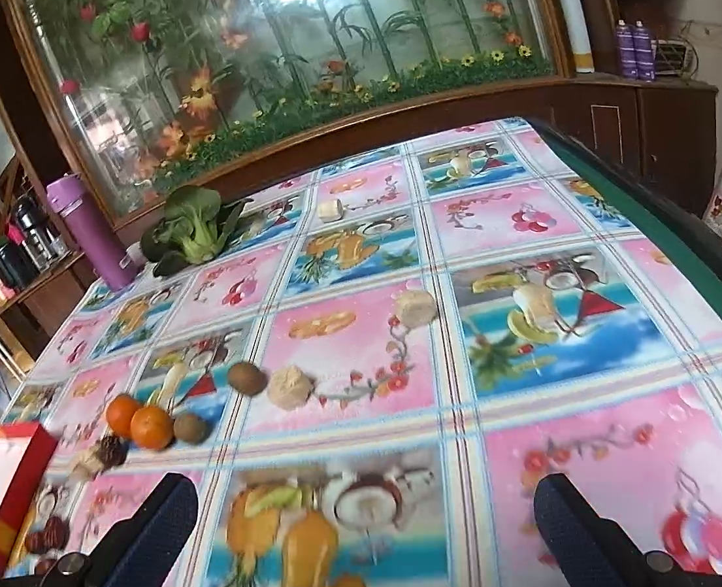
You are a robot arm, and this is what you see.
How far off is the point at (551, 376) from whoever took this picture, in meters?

0.199

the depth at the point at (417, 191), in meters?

0.471

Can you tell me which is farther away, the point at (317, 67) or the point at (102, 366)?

point at (317, 67)

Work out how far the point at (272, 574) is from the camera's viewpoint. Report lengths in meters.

0.151

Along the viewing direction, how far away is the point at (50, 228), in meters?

1.469

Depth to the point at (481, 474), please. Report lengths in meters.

0.166

